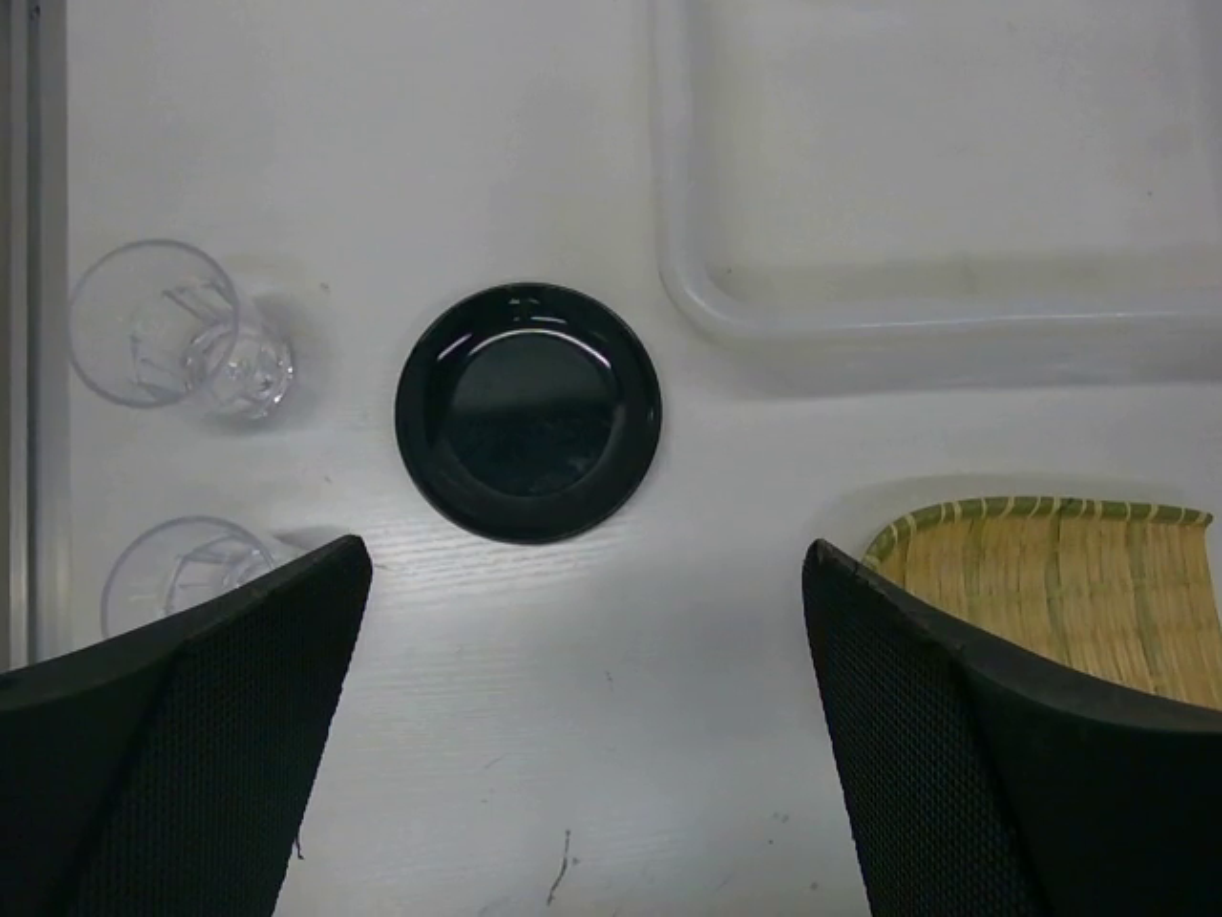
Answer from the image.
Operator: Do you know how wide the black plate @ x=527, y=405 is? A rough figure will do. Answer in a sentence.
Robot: Measured across, the black plate @ x=527, y=405 comes to 148 millimeters.
